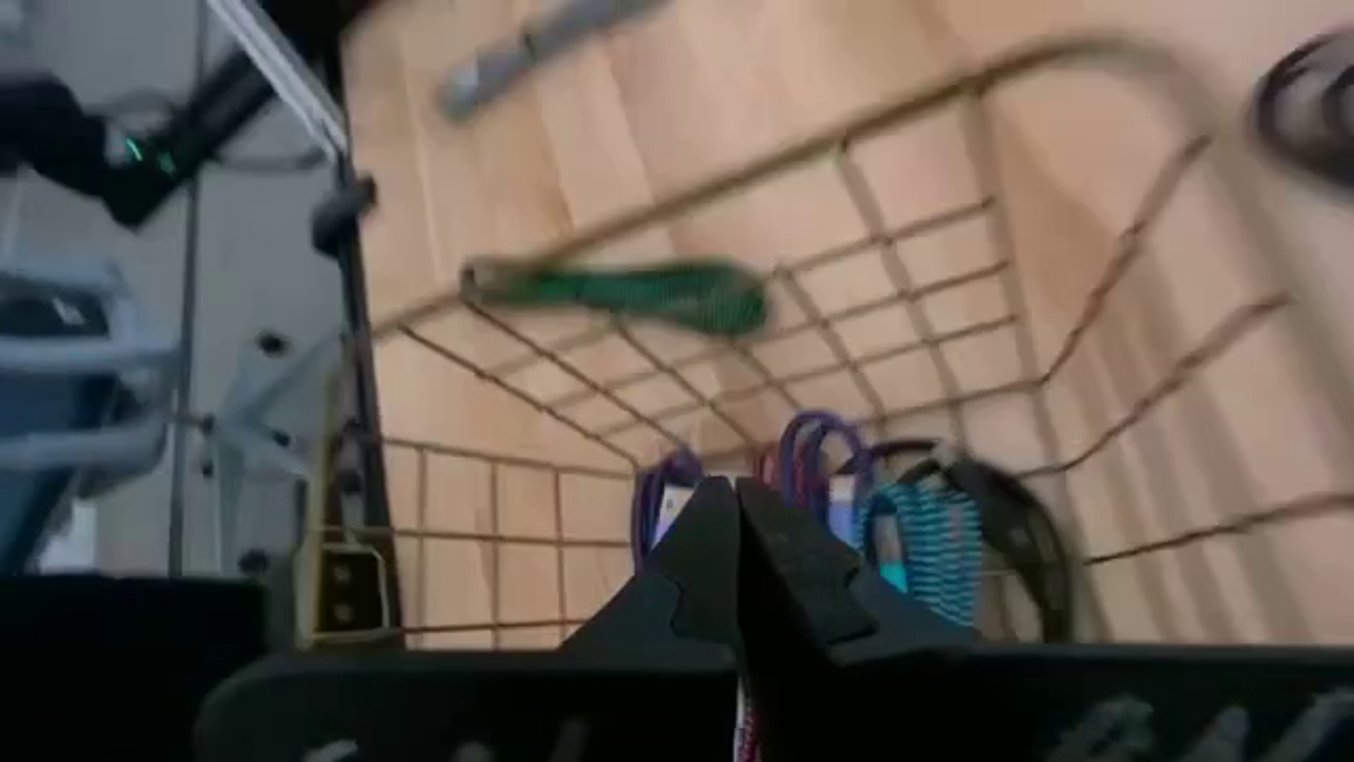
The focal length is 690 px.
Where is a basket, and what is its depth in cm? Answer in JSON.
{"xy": [1107, 352], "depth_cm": 21.4}
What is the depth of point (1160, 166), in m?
0.220
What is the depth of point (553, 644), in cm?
28.9
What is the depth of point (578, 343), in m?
0.318
